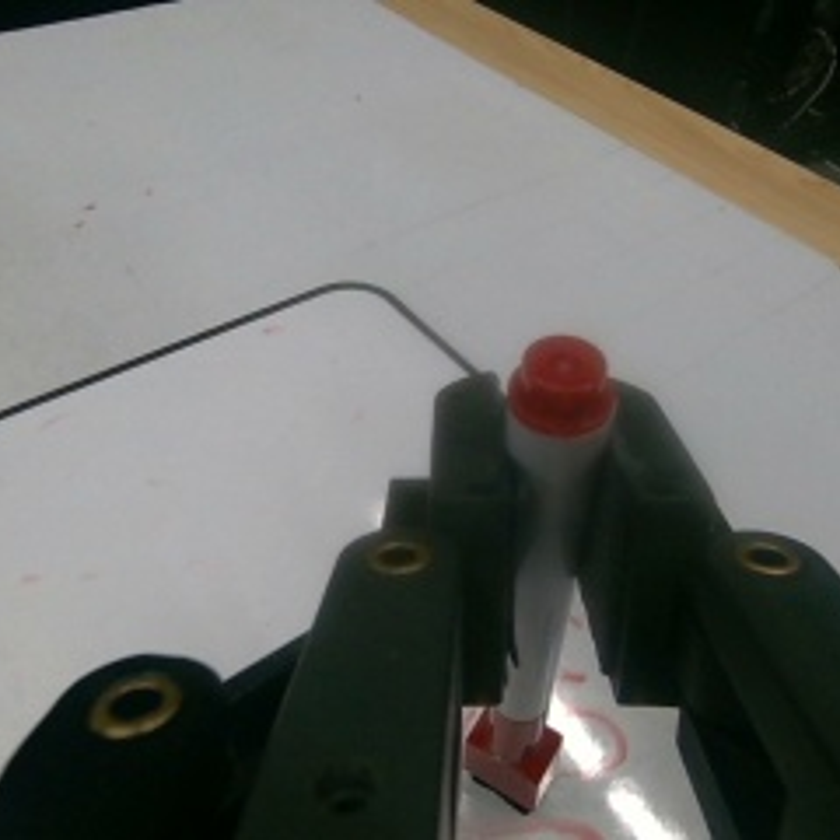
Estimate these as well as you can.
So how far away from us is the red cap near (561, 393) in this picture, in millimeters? About 83 mm
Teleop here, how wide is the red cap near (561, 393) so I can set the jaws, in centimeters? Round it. About 1 cm
